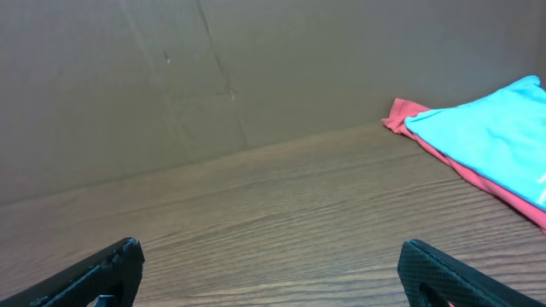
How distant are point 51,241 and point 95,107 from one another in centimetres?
28.7

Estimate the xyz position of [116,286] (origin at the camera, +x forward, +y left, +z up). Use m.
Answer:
(0.080, 0.045, -0.039)

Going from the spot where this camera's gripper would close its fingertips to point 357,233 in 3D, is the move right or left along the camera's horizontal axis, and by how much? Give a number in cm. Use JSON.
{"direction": "right", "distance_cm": 10.6}

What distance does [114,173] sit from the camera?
0.694 metres

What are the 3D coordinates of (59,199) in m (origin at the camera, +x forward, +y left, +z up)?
(0.684, 0.527, -0.119)

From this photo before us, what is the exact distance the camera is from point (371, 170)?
44.4 centimetres

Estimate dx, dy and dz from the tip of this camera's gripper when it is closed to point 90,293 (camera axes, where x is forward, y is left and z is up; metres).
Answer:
(-0.026, 0.045, -0.001)

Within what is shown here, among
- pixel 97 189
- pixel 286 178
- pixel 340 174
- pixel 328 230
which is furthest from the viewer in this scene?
pixel 97 189

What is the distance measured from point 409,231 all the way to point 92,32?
650 mm

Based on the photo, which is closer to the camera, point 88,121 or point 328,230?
point 328,230

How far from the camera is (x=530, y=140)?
0.355 meters

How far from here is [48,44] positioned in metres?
0.556

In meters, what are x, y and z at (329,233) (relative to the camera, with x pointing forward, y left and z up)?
(0.348, -0.075, -0.102)

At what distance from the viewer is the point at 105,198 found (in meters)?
0.621

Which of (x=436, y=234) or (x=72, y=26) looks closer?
(x=436, y=234)

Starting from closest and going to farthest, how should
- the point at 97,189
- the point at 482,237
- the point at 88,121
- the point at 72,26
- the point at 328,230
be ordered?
the point at 482,237, the point at 328,230, the point at 72,26, the point at 88,121, the point at 97,189

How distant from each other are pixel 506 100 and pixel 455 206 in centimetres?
29.5

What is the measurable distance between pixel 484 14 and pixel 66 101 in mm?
875

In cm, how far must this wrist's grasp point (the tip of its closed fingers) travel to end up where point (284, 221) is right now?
30.3

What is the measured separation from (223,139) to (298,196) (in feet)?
0.907

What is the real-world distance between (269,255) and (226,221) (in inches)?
4.34

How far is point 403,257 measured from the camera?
0.306ft

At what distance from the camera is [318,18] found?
52.4 centimetres

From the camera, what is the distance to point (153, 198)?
559 millimetres

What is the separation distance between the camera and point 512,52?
21.40 inches

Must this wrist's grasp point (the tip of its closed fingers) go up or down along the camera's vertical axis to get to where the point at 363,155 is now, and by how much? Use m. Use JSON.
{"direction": "up", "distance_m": 0.029}

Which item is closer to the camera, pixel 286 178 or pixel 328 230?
pixel 328 230
